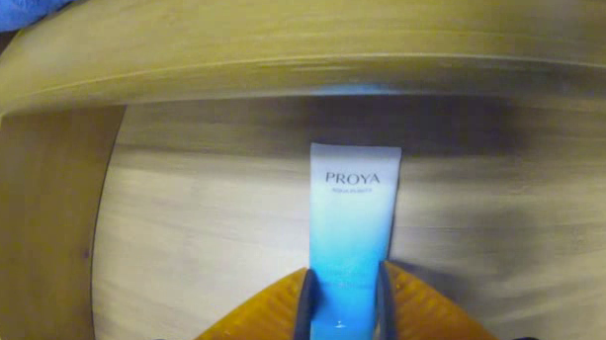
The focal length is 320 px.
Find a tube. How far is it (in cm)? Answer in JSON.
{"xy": [356, 241], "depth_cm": 15.5}
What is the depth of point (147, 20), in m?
0.077
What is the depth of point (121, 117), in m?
0.216
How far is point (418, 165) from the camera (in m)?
0.182
